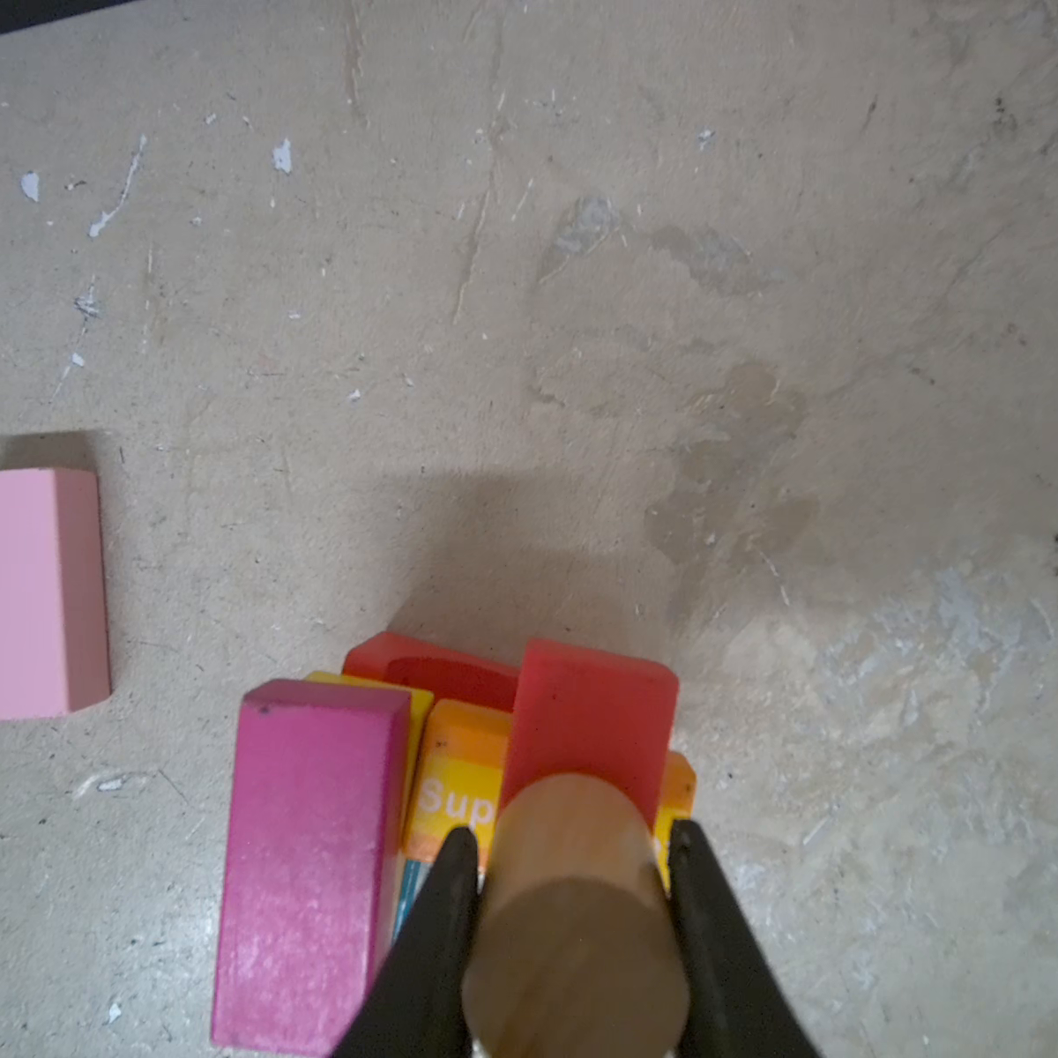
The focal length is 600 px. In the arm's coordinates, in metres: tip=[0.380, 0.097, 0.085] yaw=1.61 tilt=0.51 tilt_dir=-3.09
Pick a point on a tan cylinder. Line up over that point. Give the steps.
Tan cylinder: pixel (577, 975)
Where the gripper would land: (553, 867)
Error right in the picture ≈ 0.003 m
Error up in the picture ≈ 0.000 m
Picture right, in the arm's axes = (cos(yaw), sin(yaw)) = (cos(1.61), sin(1.61)) = (-0.039, 0.999)
Picture up, in the arm's axes = (-sin(yaw), cos(yaw)) = (-0.999, -0.039)
Move = error right × picture right + error up × picture up = 0.003 × (-0.039, 0.999) + 0.000 × (-0.999, -0.039) = (0.000, 0.003) m
Goal = tip + move = (0.380, 0.097) + (0.000, 0.003) = (0.380, 0.100) m
Length of the move = √(0.000² + 0.003²) = 0.003 m
Already lined up (within 0.02 m)? 0.003 < 0.02, so yes
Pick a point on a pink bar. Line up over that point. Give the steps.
Pink bar: pixel (25, 548)
Where the gripper would land: (553, 867)
Error right in the picture ≈ -0.136 m
Error up in the picture ≈ 0.048 m
Picture right, in the arm's axes = (cos(yaw), sin(yaw)) = (cos(1.61), sin(1.61)) = (-0.039, 0.999)
Picture up, in the arm's axes = (-sin(yaw), cos(yaw)) = (-0.999, -0.039)
Move = error right × picture right + error up × picture up = -0.136 × (-0.039, 0.999) + 0.048 × (-0.999, -0.039) = (-0.043, -0.138) m
Goal = tip + move = (0.380, 0.097) + (-0.043, -0.138) = (0.337, -0.041) m
Length of the move = √((-0.043)² + (-0.138)²) = 0.145 m
Already lined up (within 0.02 m)? 0.145 ≥ 0.02, so no
